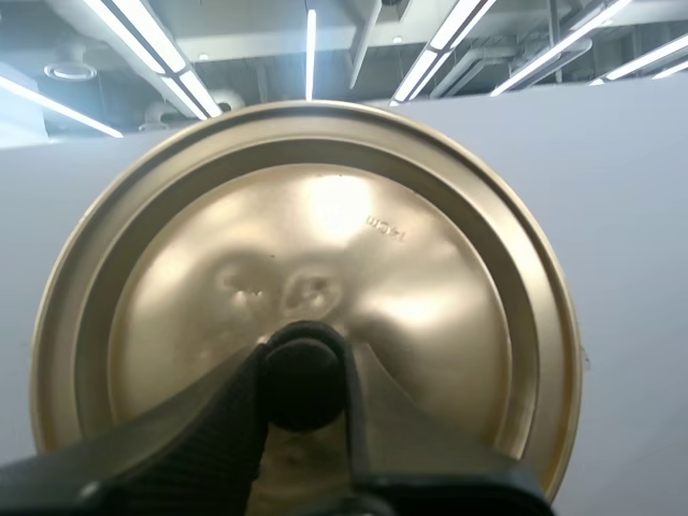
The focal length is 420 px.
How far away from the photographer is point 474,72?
12.279 ft

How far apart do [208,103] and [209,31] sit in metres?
0.483

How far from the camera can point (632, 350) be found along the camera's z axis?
1.543 ft

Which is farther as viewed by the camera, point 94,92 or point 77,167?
point 94,92

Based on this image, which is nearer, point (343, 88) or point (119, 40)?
point (119, 40)

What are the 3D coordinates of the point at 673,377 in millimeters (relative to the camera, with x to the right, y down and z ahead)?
(371, 140, 478)

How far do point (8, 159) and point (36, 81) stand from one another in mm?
3249

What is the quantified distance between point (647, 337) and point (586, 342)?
0.075m

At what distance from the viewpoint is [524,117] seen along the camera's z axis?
436mm

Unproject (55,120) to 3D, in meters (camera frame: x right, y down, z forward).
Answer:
(-2.365, -1.086, 3.299)

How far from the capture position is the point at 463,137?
430mm

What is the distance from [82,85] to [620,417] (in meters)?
3.758

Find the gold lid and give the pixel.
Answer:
(354, 248)

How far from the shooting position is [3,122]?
2865 millimetres

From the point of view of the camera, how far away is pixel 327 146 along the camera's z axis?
154mm

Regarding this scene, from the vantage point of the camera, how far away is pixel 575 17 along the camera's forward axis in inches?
130.77

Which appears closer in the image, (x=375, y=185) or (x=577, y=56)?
(x=375, y=185)

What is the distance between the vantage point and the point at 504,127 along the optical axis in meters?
0.435
